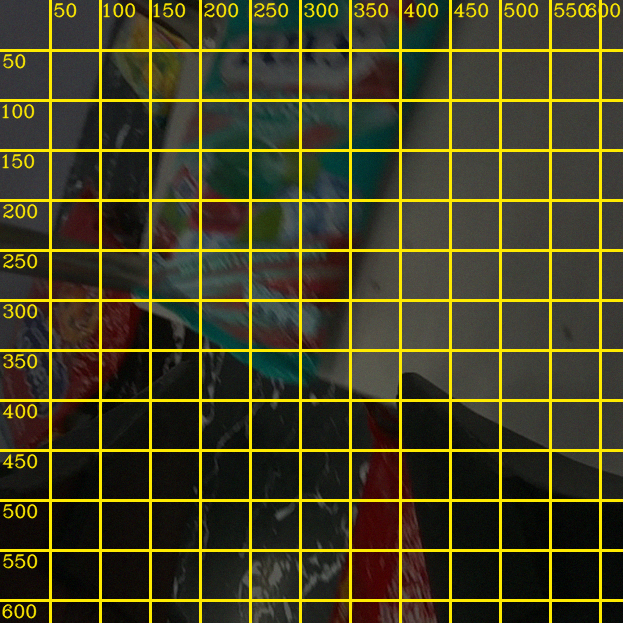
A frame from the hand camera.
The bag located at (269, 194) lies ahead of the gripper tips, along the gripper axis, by 9.9 cm.
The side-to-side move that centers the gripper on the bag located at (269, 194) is 1.1 cm to the left.
